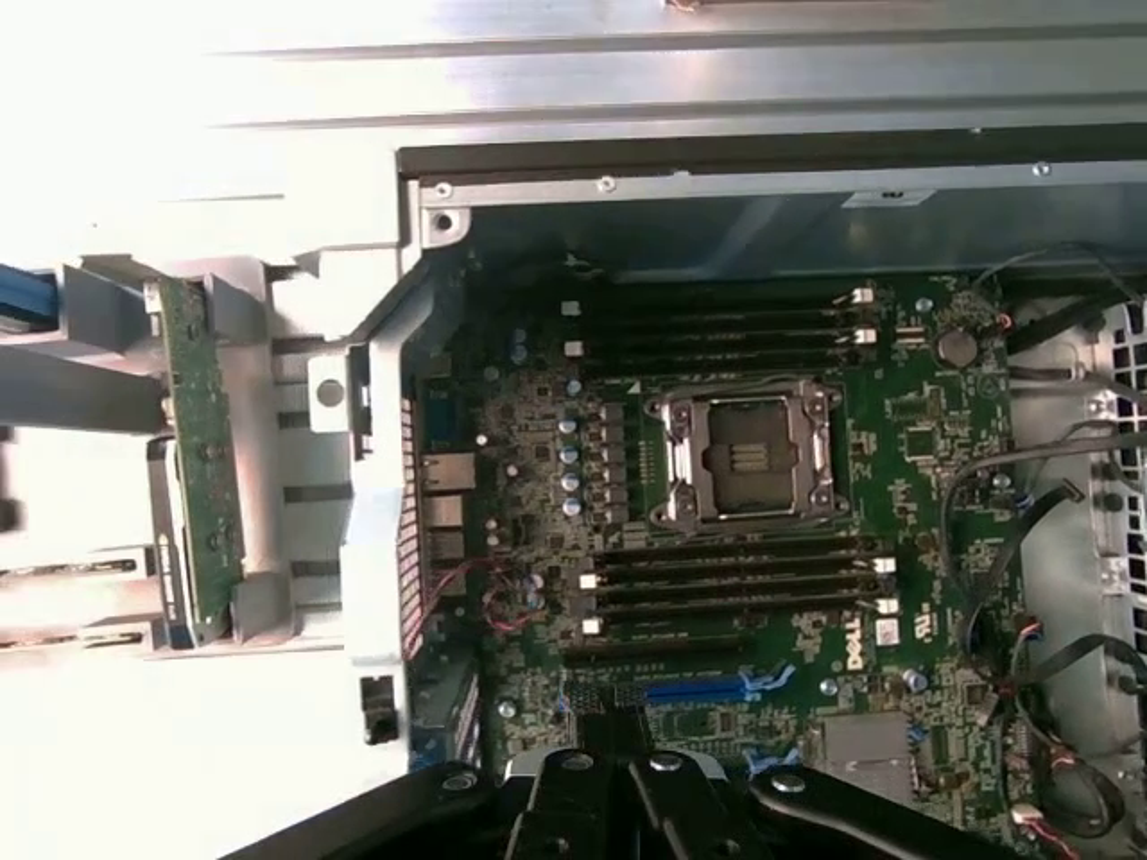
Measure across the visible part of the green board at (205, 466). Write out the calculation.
Physical span ≈ 16.4 cm
Edge pixels: (187, 279), (223, 636)
Span in the image = √((223 − 187)² + (636 − 279)²) = 359 px
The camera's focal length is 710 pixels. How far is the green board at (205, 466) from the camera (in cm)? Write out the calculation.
Distance from the camera = focal length × physical span / span in the image = 710 × 16.4 / 359 = 32.4 cm
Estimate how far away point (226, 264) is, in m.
0.37
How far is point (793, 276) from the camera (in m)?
0.36
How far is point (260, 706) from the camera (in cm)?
37.1
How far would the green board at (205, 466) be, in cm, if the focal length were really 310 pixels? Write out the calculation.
Distance from the camera = focal length × physical span / span in the image = 310 × 16.4 / 359 = 14.2 cm
